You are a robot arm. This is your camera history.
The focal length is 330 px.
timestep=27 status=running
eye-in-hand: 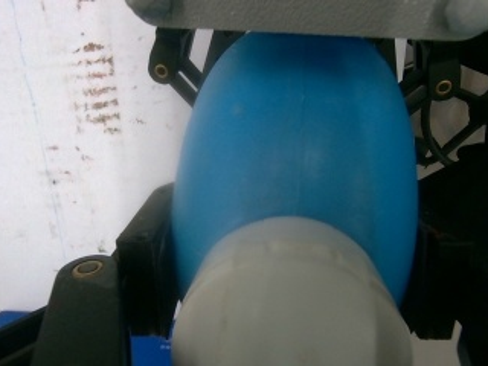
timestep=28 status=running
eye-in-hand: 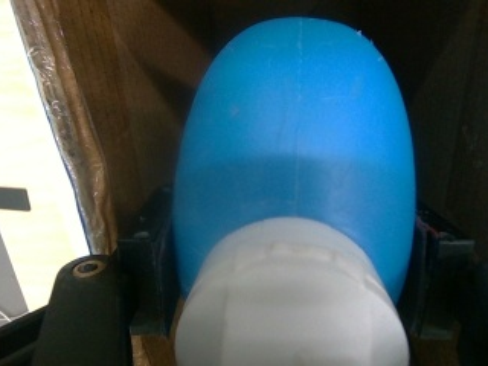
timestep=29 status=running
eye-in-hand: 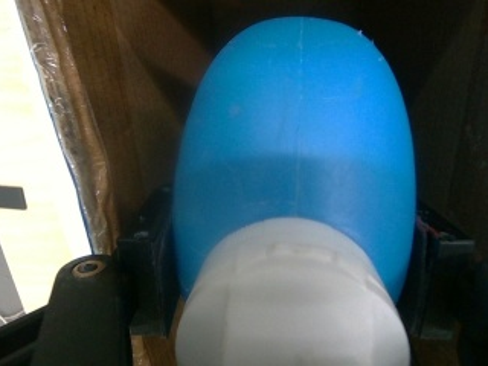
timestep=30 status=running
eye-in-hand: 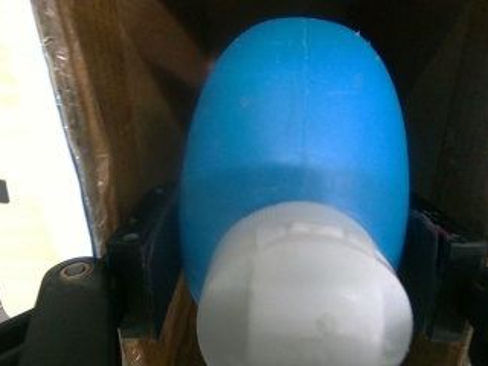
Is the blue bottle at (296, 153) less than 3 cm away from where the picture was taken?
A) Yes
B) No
B
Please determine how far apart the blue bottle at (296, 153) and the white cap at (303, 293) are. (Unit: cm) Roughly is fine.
3 cm
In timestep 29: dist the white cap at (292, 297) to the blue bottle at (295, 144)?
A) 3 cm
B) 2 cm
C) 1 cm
A
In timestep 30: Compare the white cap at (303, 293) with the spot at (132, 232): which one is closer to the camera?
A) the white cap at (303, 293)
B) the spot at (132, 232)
A
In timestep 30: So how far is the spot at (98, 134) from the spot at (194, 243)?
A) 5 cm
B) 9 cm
A
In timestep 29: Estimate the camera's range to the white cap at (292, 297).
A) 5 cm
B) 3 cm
A
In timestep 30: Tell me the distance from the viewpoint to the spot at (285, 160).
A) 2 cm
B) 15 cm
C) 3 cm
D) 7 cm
D
